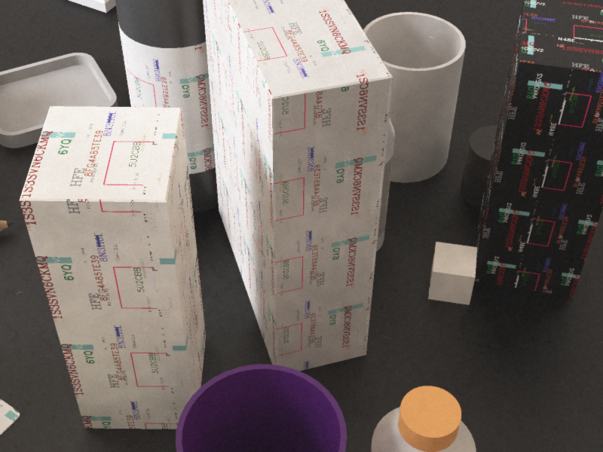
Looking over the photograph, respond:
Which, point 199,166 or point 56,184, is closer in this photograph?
point 56,184

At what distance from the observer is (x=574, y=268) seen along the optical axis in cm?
62.6

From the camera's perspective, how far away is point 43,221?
0.438m

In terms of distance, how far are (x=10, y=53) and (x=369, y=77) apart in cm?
51.4

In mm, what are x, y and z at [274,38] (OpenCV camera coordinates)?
(-14, -97, 471)

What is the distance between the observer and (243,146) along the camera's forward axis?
540mm

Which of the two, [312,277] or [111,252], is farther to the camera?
[312,277]

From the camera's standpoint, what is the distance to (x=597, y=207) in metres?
0.584

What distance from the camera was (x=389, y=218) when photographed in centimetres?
70.1

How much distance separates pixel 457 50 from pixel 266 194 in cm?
26.5

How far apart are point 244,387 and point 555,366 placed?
0.237 meters

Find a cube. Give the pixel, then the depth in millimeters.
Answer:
(453,273), 622 millimeters

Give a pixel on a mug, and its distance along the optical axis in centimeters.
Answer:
(420, 88), 66.4 centimeters

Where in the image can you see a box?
(300,168)

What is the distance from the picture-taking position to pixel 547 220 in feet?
1.970

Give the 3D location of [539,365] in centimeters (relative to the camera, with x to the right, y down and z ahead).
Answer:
(15.7, 9.2, 60.4)

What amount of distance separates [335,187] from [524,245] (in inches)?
7.46

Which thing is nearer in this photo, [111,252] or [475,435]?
[111,252]

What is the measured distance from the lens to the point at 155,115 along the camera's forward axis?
0.473m

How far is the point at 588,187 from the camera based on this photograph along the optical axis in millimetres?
575
